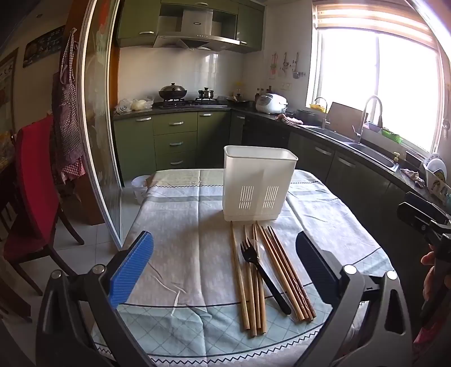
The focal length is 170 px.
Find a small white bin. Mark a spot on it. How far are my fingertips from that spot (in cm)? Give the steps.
Where the fingertips would meet: at (223, 230), depth ≈ 13.1 cm
Small white bin: at (257, 174), depth ≈ 32.3 cm
Ahead = object depth - fingertip depth = 32.3 - 13.1 = 19.2 cm
Right of the fingertips ≈ 6.3 cm
Down from the fingertips ≈ -5.6 cm
Total distance = sqrt(ahead^2 + right^2 + down^2) = sqrt(19.2^2 + 6.3^2 + (-5.6)^2) = 21.0 cm
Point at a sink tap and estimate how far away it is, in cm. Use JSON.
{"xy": [362, 119], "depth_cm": 94.2}
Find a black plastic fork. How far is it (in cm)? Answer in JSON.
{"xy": [249, 254], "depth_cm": 29.3}
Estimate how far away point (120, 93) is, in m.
1.594
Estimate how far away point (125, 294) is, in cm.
6.5
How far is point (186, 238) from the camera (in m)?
0.334
